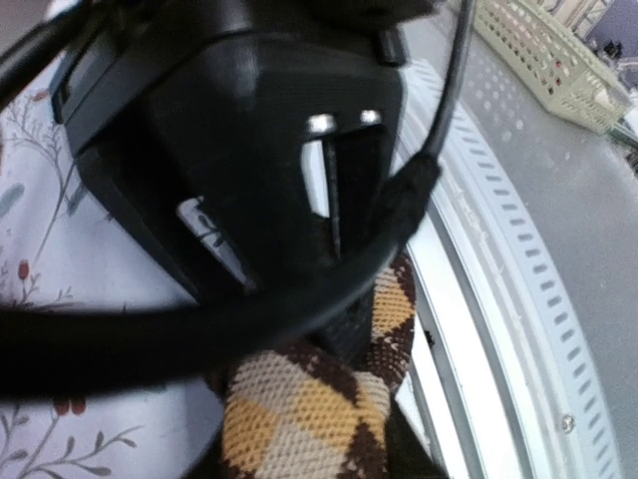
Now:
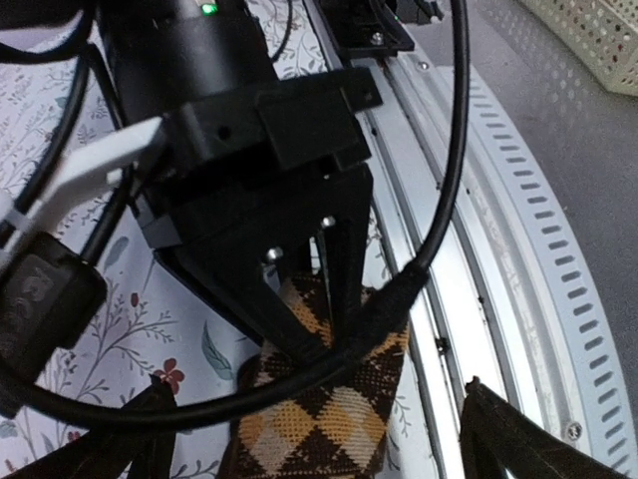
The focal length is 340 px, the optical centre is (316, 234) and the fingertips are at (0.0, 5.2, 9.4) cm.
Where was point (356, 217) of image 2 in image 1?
[392, 130]
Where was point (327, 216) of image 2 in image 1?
[370, 108]
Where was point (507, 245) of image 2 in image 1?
[483, 232]
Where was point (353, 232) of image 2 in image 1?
[385, 147]
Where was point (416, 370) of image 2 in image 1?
[409, 373]
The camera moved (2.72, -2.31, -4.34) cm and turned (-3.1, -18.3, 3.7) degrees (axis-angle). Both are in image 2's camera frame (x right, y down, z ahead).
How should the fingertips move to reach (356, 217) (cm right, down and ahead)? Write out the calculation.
In image 1: (392, 130)
Lens distortion: small
Without the rotation = (392, 130) rotated by (3.1, 18.3, -3.7) degrees = (513, 84)
Disparity in x = 513 − 356 = 157 px
Pixels from centre = 513 − 316 = 197 px
Depth = (focal length × move right − pixels from centre × move ahead) ÷ disparity = (340 × 2.72 − 197 × (-4.34)) ÷ 157 = (924.8 − (-854.98)) ÷ 157 = 1779.78 ÷ 157 = 11.3 cm
Right of the camera = (x − centre x) × depth ÷ focal length = (356 − 316) × 11.3 ÷ 340 = 1.3 cm
Down from the camera = (y − centre y) × depth ÷ focal length = (217 − 234) × 11.3 ÷ 340 = -0.6 cm
Offset = (right, down, depth) − fingertips = (1.3, -0.6, 11.3) − (0.0, 5.2, 9.4) = (1.3, -5.8, 1.9) cm
Would closing now pinch that exact spot? no
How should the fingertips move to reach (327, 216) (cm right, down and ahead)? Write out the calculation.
In image 1: (370, 108)
Lens distortion: small
Without the rotation = (370, 108) rotated by (3.1, 18.3, -3.7) degrees = (484, 64)
Disparity in x = 484 − 327 = 157 px
Pixels from centre = 484 − 316 = 168 px
Depth = (focal length × move right − pixels from centre × move ahead) ÷ disparity = (340 × 2.72 − 168 × (-4.34)) ÷ 157 = (924.8 − (-729.12)) ÷ 157 = 1653.92 ÷ 157 = 10.5 cm
Right of the camera = (x − centre x) × depth ÷ focal length = (327 − 316) × 10.5 ÷ 340 = 0.3 cm
Down from the camera = (y − centre y) × depth ÷ focal length = (216 − 234) × 10.5 ÷ 340 = -0.6 cm
Offset = (right, down, depth) − fingertips = (0.3, -0.6, 10.5) − (0.0, 5.2, 9.4) = (0.3, -5.8, 1.1) cm
Would closing now pinch that exact spot? no
